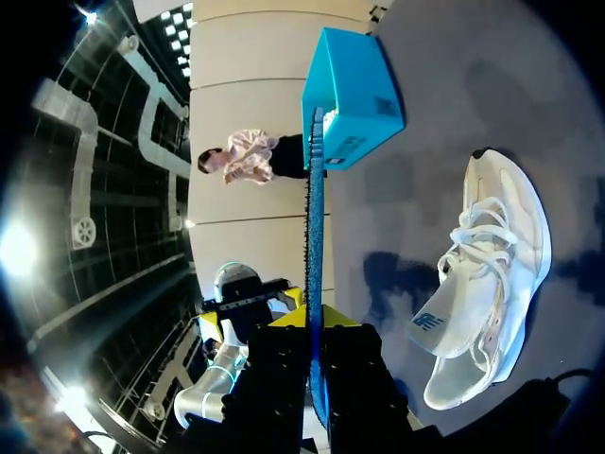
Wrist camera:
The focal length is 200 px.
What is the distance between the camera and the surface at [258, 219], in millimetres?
1811 mm
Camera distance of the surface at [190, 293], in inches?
208.0 in
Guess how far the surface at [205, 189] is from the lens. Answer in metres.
1.651 m
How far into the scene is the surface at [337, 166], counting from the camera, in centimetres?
62.8 cm
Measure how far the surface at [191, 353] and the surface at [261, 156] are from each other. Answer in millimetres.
6667 mm
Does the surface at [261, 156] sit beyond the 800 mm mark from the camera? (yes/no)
yes
